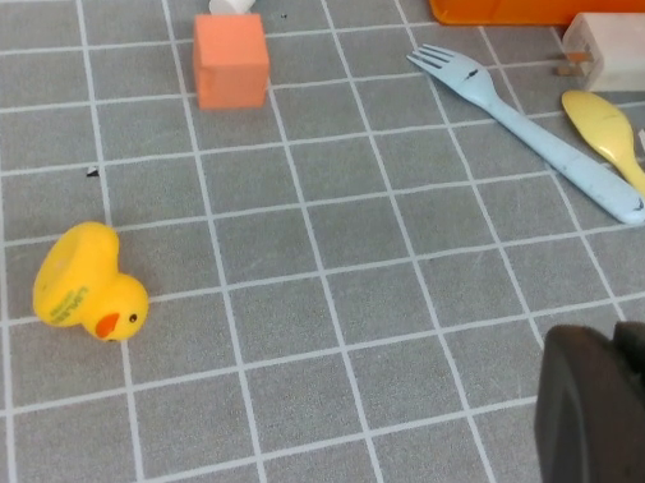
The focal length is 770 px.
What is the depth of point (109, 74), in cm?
43.4
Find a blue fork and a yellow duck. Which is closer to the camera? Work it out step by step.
Blue fork: pixel (452, 68), depth ≈ 46.4 cm
Yellow duck: pixel (81, 288), depth ≈ 32.0 cm
Depths: 32.0 < 46.4
Closer: yellow duck
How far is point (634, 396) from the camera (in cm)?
8.9
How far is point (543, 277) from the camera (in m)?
0.403
